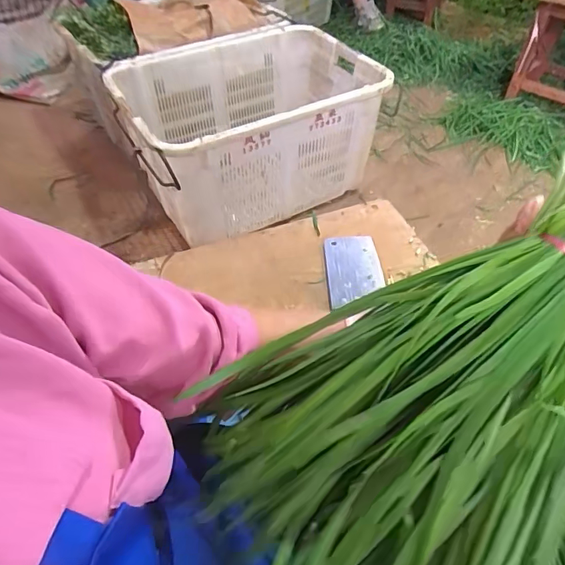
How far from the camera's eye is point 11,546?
178 mm

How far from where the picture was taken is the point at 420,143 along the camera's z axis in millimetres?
1682

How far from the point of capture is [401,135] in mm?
1710

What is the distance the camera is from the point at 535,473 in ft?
0.867

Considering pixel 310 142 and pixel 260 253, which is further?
pixel 310 142

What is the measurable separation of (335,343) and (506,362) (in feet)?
0.391

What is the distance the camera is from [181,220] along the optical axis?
113.3cm

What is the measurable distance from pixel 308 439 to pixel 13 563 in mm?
171

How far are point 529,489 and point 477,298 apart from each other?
0.379 feet

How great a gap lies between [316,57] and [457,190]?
2.007 feet

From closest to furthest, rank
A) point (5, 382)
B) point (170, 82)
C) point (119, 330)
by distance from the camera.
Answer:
point (5, 382) < point (119, 330) < point (170, 82)

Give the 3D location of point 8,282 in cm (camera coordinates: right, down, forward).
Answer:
(-12.8, 0.0, 21.1)

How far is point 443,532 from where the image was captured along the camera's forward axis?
27.7 cm

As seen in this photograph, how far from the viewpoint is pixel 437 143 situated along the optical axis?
1682 mm

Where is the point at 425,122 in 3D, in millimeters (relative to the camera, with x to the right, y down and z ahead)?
(564, -632, 1777)

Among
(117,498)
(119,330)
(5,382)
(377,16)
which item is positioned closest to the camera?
(5,382)

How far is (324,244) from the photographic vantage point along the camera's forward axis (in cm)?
85.3

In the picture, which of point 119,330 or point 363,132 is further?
point 363,132

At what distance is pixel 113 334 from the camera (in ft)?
0.898

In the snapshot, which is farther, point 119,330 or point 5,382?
point 119,330

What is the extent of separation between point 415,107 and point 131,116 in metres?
1.285

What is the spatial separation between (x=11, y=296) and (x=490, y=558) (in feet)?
0.991

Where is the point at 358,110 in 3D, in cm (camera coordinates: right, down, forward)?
(19.9, -45.3, 118.3)
